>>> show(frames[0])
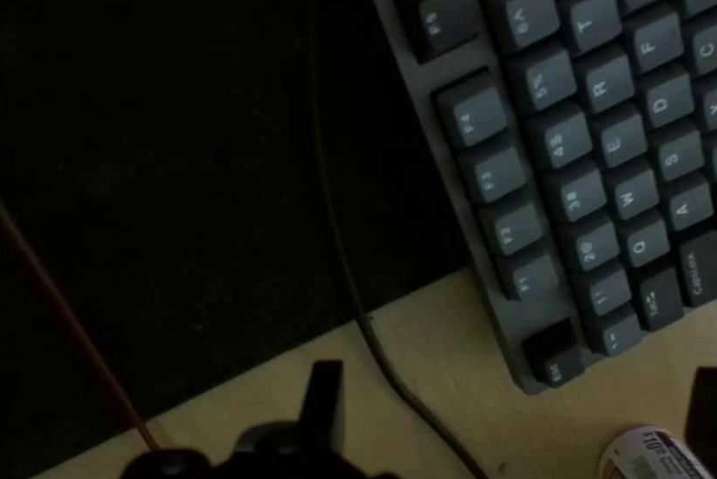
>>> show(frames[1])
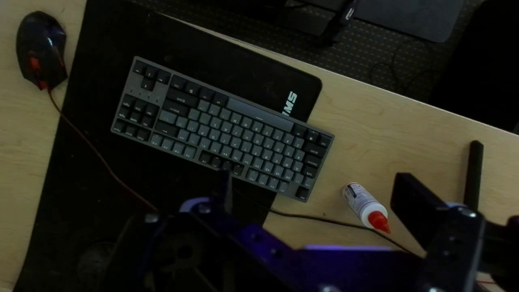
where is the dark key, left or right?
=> Left.
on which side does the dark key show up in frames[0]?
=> Right.
